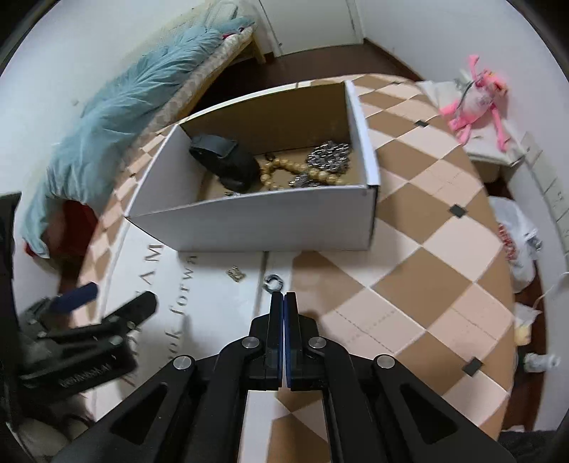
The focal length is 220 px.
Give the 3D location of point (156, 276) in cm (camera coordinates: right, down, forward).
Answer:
(-13.1, 3.5, 19.9)

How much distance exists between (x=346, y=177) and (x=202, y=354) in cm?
18.9

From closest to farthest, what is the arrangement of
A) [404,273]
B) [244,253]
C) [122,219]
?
[404,273] → [244,253] → [122,219]

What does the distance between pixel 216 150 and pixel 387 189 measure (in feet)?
0.493

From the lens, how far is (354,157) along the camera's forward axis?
184mm

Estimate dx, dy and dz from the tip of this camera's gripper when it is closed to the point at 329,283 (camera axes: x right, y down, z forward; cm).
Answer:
(3.1, -0.9, 1.8)

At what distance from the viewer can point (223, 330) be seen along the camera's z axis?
6.07 inches

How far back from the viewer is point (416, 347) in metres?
0.110

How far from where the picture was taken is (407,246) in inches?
5.53

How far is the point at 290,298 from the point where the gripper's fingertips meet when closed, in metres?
0.019

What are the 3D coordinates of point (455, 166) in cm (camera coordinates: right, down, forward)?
(16.4, -7.3, 15.2)

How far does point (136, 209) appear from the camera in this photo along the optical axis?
15.1cm

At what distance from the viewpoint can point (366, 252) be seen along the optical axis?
14.8cm

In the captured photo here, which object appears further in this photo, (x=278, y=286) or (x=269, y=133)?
(x=269, y=133)

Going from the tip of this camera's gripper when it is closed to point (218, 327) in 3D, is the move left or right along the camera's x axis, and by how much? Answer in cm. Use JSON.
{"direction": "left", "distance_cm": 5.1}

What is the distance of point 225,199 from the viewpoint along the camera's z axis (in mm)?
110

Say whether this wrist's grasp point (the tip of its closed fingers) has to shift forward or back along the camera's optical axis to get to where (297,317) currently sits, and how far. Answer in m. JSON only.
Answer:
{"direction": "back", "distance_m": 0.034}

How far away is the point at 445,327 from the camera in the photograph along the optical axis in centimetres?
10.7

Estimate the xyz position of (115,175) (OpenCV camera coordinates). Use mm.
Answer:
(-390, -158, 385)

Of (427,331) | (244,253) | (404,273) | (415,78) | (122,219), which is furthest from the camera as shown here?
(415,78)

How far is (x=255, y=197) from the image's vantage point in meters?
0.107

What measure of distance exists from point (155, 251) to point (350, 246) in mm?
200

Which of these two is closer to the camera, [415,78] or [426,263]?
[426,263]

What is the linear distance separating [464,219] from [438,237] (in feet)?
0.108

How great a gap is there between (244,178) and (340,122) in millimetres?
104

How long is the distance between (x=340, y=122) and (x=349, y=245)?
0.384 feet
